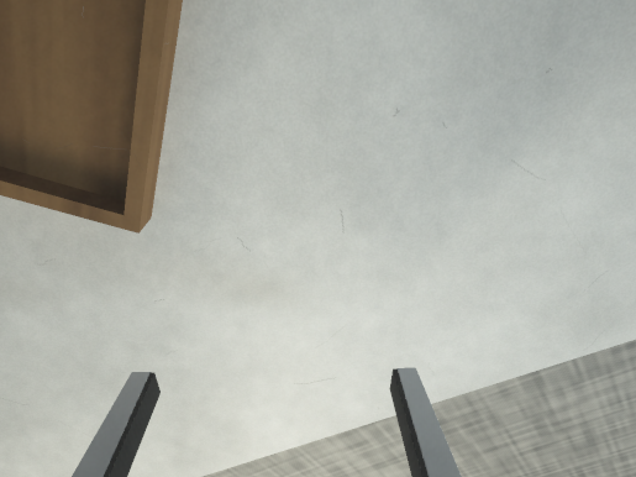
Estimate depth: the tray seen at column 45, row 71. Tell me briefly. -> The tray seen at column 45, row 71 appears at a camera distance of 90 millimetres.
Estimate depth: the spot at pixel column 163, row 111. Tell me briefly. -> The spot at pixel column 163, row 111 appears at a camera distance of 97 millimetres.
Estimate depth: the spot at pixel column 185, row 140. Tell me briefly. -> The spot at pixel column 185, row 140 appears at a camera distance of 104 millimetres.
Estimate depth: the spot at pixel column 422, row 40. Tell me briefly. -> The spot at pixel column 422, row 40 appears at a camera distance of 94 millimetres.
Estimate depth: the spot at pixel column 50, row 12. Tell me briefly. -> The spot at pixel column 50, row 12 appears at a camera distance of 84 millimetres.
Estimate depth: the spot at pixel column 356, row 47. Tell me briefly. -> The spot at pixel column 356, row 47 appears at a camera distance of 94 millimetres.
